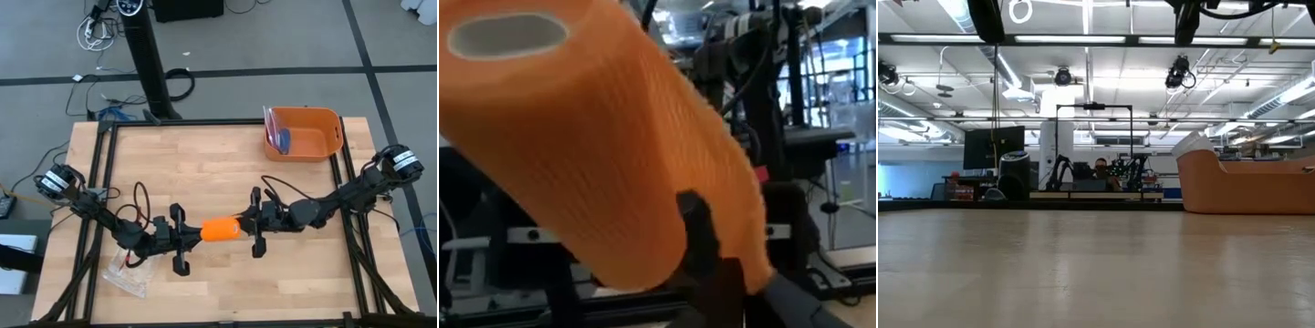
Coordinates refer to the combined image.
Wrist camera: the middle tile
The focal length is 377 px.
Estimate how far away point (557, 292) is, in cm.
58.0
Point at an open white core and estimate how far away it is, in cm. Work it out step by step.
Location: (507, 32)
Edge pixels: (447, 43), (564, 29)
Size in the image = √((564 - 447)² + (43 - 29)²) = 118 px
Physical size ≈ 2.3 cm
Distance = focal length · physical size / size in the image = 377 · 2.3 / 118 = 7.3 cm
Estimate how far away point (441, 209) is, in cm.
177.9
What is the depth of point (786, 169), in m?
0.524
